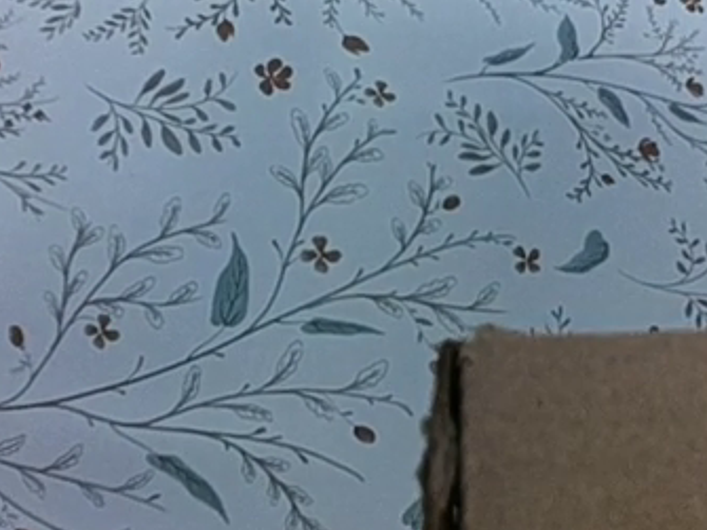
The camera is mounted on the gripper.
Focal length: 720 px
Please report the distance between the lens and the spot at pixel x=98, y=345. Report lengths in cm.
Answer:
25.1
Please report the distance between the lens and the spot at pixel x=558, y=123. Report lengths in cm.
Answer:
30.8
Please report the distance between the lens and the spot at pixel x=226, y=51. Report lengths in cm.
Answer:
29.3
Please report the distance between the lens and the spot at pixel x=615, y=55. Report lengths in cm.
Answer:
32.6
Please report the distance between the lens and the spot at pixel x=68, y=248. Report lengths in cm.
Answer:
25.9
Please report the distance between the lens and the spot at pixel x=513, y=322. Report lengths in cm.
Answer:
27.7
